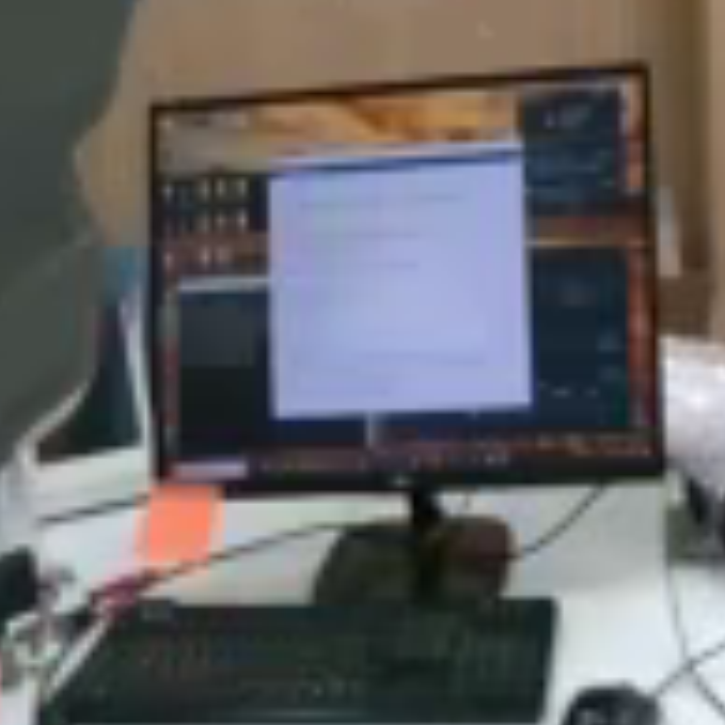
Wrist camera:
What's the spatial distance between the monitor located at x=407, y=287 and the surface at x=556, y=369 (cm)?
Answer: 16.5 centimetres
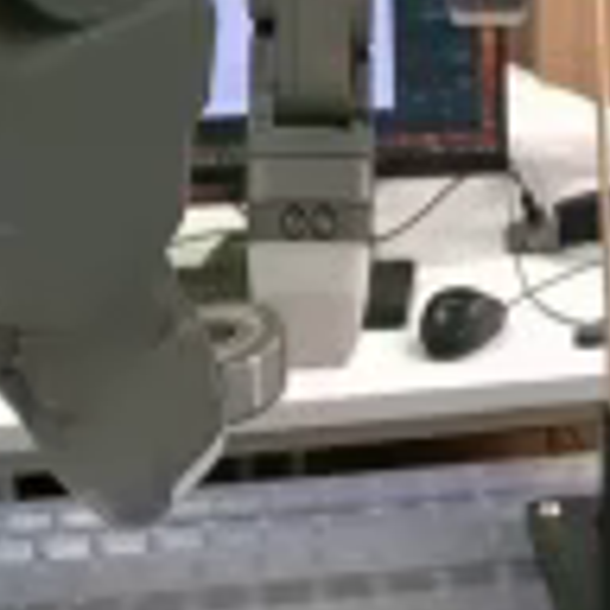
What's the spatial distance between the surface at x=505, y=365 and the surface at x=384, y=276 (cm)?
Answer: 22.6 centimetres
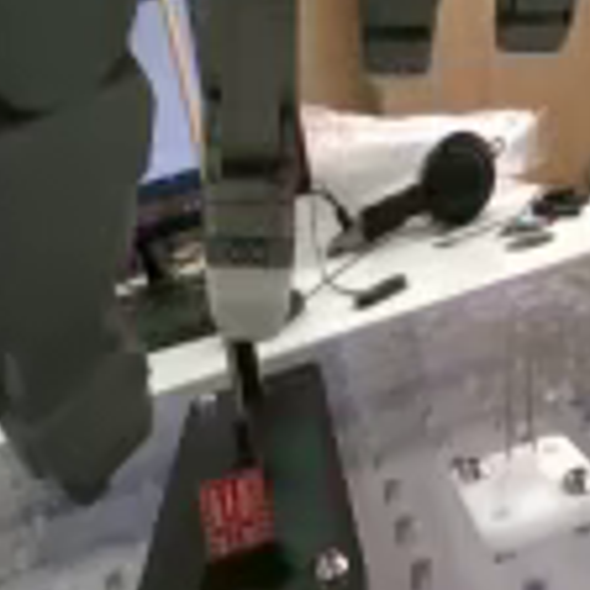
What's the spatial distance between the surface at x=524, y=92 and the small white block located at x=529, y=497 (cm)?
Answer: 248.2 centimetres
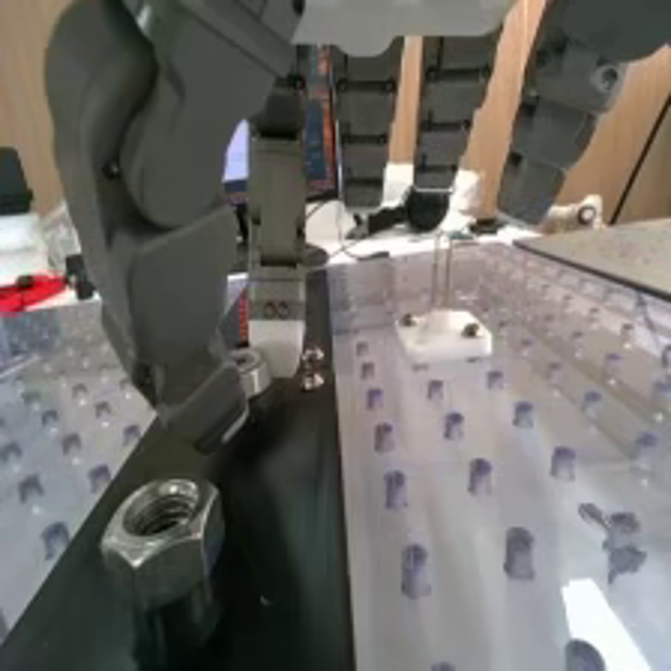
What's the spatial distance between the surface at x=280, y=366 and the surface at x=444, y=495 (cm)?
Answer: 6.3 centimetres
